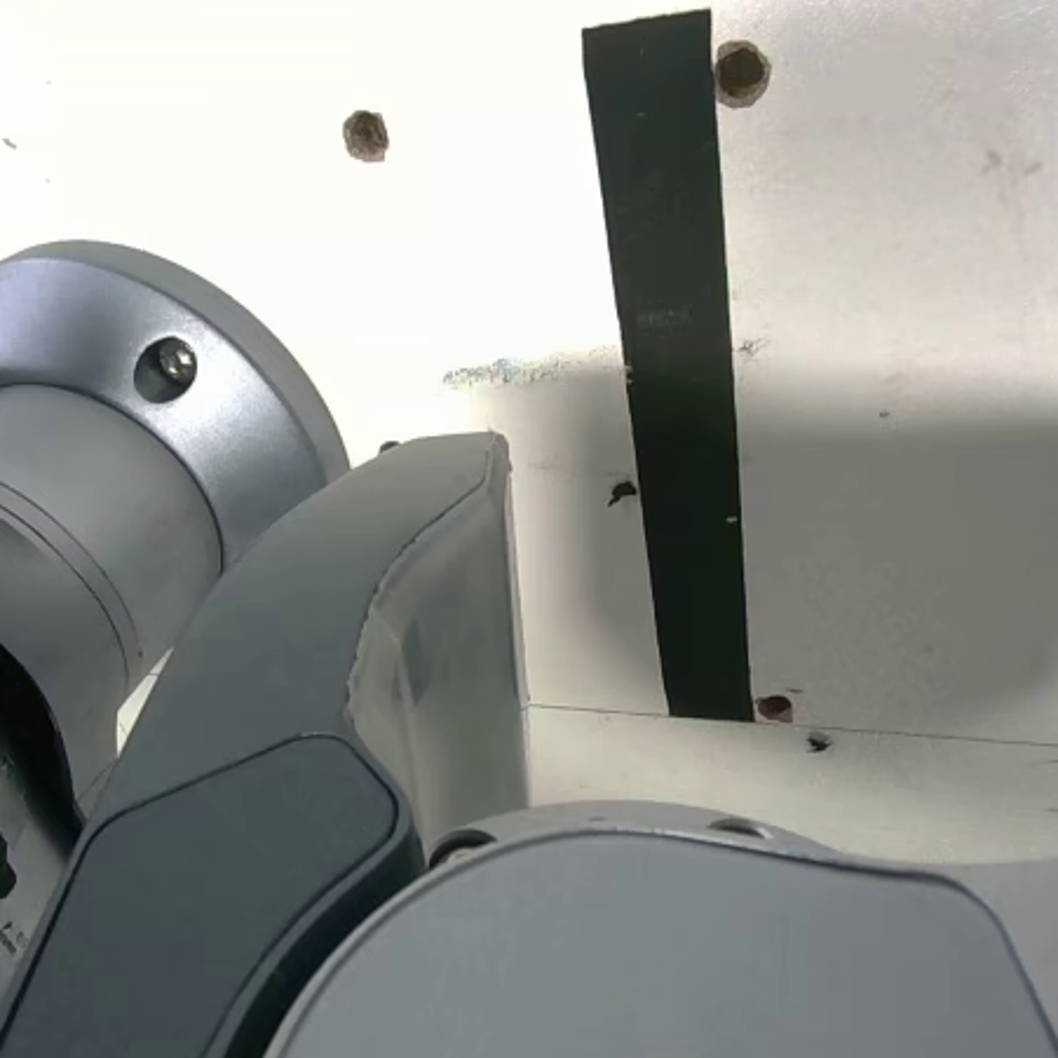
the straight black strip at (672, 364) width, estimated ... 0.019 meters
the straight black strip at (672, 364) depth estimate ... 0.170 meters
